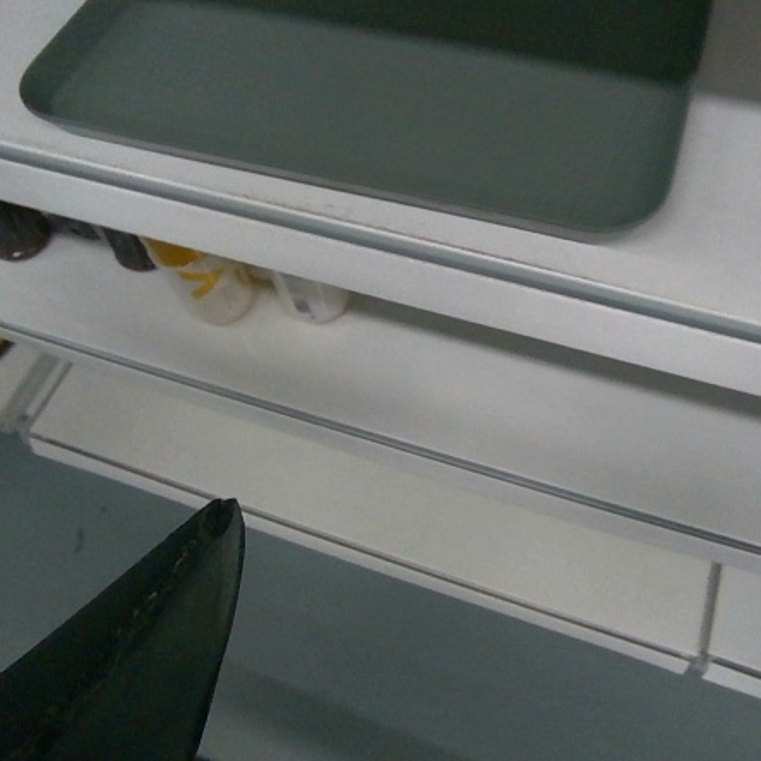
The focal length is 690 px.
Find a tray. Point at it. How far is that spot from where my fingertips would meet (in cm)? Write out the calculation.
Where the fingertips would meet: at (511, 520), depth ~ 10.1 cm
Tray: at (391, 67), depth ~ 37.5 cm
Ahead = object depth - fingertip depth = 37.5 - 10.1 = 27.4 cm
Right of the fingertips ~ -4.1 cm
Down from the fingertips ~ -18.7 cm
Distance = sqrt(ahead**2 + right**2 + down**2) = sqrt(27.4**2 + (-4.1)**2 + (-18.7)**2) = 33.4 cm
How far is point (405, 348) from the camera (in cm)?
61.4
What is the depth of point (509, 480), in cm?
55.2
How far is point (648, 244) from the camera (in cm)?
31.4
